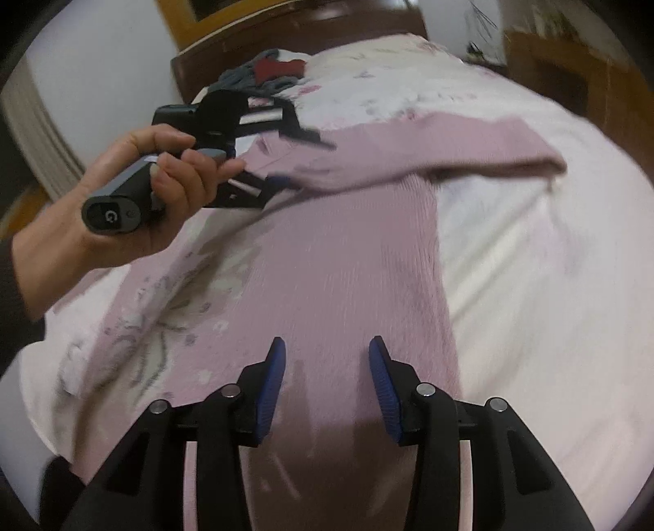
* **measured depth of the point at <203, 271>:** 25 centimetres.
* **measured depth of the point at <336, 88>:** 58 centimetres.
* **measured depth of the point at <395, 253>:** 17 centimetres.
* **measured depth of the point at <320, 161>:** 31 centimetres.
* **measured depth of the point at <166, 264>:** 30 centimetres.
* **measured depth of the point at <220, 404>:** 7 centimetres.
